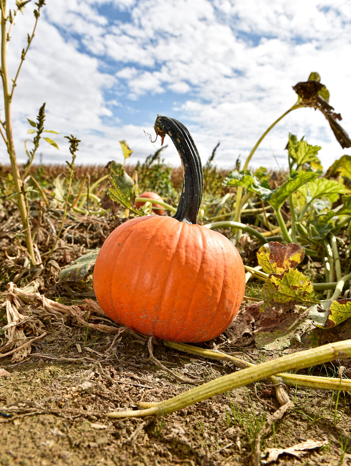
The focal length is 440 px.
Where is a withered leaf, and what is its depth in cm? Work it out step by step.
Location: (294, 449)
Opposite edges: (265, 454), (327, 441)
Size in pixels = √((327 − 265)² + (454 − 441)²) = 63 px
True size ≈ 5.2 cm
Distance from the camera = focal length × true size / size in pixels = 440 × 5.2 / 63 = 36.3 cm
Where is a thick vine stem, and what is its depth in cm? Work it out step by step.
Location: (251, 153)
Opposite edges: (234, 219), (297, 101)
Size in pixels = √((297 − 234)² + (219 − 101)²) = 134 px
True size ≈ 25.9 cm
Distance from the camera = focal length × true size / size in pixels = 440 × 25.9 / 134 = 85.0 cm
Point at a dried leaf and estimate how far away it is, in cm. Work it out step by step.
Location: (287, 288)
Opposite edges: (261, 292), (312, 285)
Size in pixels = √((312 − 261)² + (292 − 285)²) = 51 px
True size ≈ 5.9 cm
Distance from the camera = focal length × true size / size in pixels = 440 × 5.9 / 51 = 50.9 cm
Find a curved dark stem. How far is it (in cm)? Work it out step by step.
Location: (187, 165)
Opposite edges: (173, 119), (196, 222)
Size in pixels = √((196 − 173)² + (222 − 119)²) = 106 px
True size ≈ 12.3 cm
Distance from the camera = focal length × true size / size in pixels = 440 × 12.3 / 106 = 51.1 cm
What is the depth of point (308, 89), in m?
0.77
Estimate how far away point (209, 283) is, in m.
0.47
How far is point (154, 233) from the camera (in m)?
0.48
